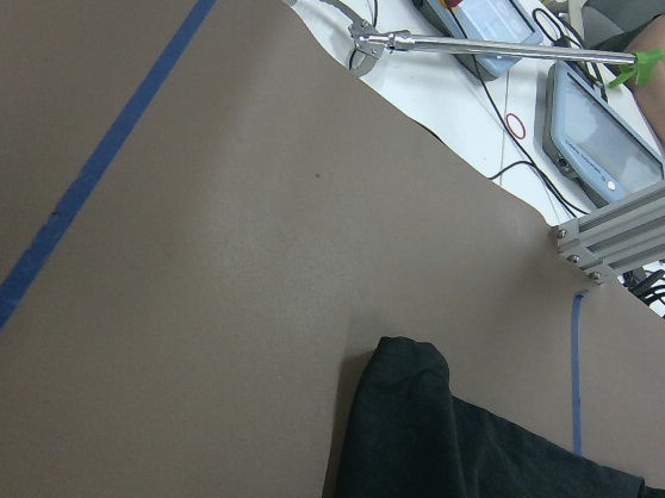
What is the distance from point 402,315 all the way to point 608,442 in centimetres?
22.7

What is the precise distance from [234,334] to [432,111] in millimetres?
485

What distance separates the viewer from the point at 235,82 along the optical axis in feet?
1.202

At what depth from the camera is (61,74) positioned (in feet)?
0.966

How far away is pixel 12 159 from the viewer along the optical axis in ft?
0.860

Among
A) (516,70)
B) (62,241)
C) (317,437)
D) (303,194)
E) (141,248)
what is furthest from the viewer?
(516,70)

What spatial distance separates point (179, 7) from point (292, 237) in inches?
6.71

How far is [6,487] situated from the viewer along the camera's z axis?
213mm

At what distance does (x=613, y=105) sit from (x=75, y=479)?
111.6 centimetres

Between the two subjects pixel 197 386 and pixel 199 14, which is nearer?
pixel 197 386

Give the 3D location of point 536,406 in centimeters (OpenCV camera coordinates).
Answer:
(15.4, 11.9, 42.3)

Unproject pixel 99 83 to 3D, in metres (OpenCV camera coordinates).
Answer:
(-0.130, -0.092, 0.306)

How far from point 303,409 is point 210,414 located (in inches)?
2.20

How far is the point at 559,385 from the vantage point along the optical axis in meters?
0.449

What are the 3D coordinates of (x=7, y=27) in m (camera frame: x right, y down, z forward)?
(-0.171, -0.116, 0.286)

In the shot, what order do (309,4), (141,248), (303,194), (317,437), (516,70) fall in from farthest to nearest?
(516,70)
(309,4)
(303,194)
(317,437)
(141,248)

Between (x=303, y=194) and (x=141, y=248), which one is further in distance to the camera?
(x=303, y=194)

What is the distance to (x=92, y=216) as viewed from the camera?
0.275 meters

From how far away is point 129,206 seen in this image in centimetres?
28.9

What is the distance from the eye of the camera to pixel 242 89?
1.205ft

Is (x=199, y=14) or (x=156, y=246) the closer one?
(x=156, y=246)

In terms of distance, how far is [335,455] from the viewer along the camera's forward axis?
1.010 ft

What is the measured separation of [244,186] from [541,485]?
28.8cm
